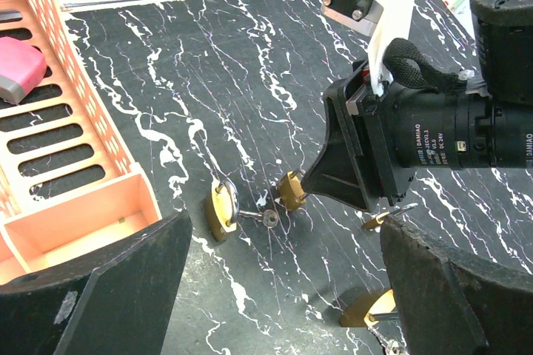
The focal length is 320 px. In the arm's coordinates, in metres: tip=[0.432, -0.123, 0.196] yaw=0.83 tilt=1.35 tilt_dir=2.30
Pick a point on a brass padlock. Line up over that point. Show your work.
Brass padlock: pixel (220, 200)
Where the gripper would land: (211, 278)
Gap right in the image ≈ -0.005 m, ignoring height (the point only appears right of the landing spot because of the viewpoint)
Gap up in the image ≈ 0.062 m
Image right, in the arm's axes = (cos(yaw), sin(yaw)) = (cos(0.83), sin(0.83)) = (0.675, 0.738)
Image up, in the arm's axes = (-sin(yaw), cos(yaw)) = (-0.738, 0.675)
Move = gap right × image right + gap up × image up = -0.005 × (0.675, 0.738) + 0.062 × (-0.738, 0.675) = (-0.049, 0.038) m
Target = tip + move = (0.432, -0.123) + (-0.049, 0.038) = (0.383, -0.085) m
Distance to move = √((-0.049)² + 0.038²) = 0.062 m
Lined up to begin with (within 0.02 m)? 0.062 ≥ 0.02, so no
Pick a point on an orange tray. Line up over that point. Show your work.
Orange tray: pixel (44, 231)
Where the gripper would land: (211, 278)
Gap right in the image ≈ -0.127 m
Gap up in the image ≈ 0.016 m
Image right, in the arm's axes = (cos(yaw), sin(yaw)) = (cos(0.83), sin(0.83)) = (0.675, 0.738)
Image up, in the arm's axes = (-sin(yaw), cos(yaw)) = (-0.738, 0.675)
Move = gap right × image right + gap up × image up = -0.127 × (0.675, 0.738) + 0.016 × (-0.738, 0.675) = (-0.098, -0.083) m
Target = tip + move = (0.432, -0.123) + (-0.098, -0.083) = (0.334, -0.206) m
Distance to move = √((-0.098)² + (-0.083)²) = 0.128 m
Lined up to begin with (within 0.02 m)? 0.128 ≥ 0.02, so no
